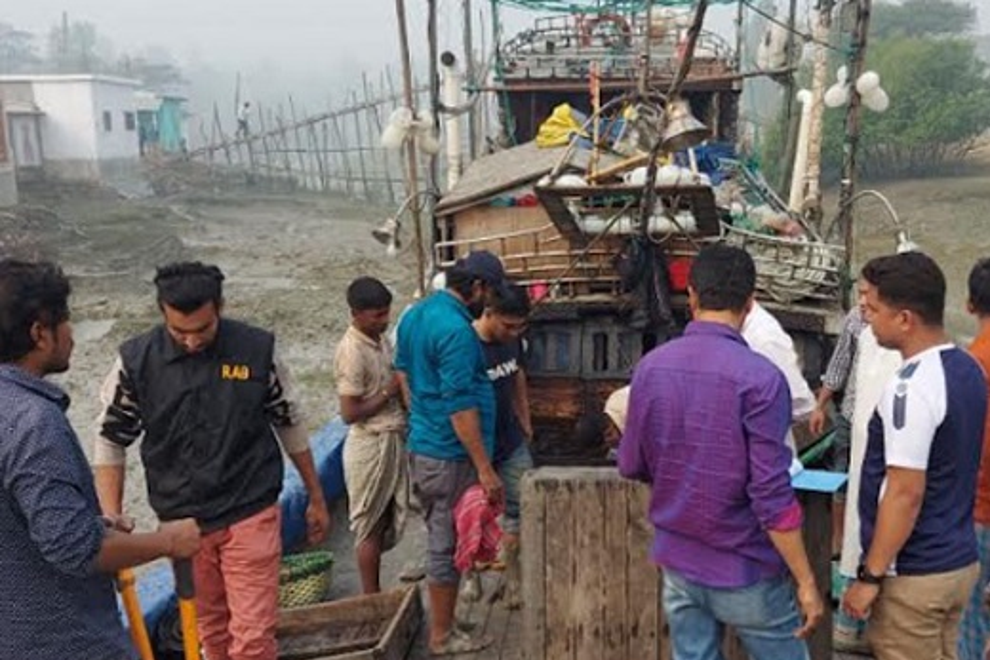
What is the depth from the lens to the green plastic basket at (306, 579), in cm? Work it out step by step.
Edge pixels: (306, 551), (306, 605)
True span parallel to the image plane ≈ 28.9 cm
Span in the image = 605 − 551 = 54 px
Focal length ≈ 960 px
Depth = focal length × true span ÷ span in the image = 960 × 28.9 ÷ 54 = 513.8 cm
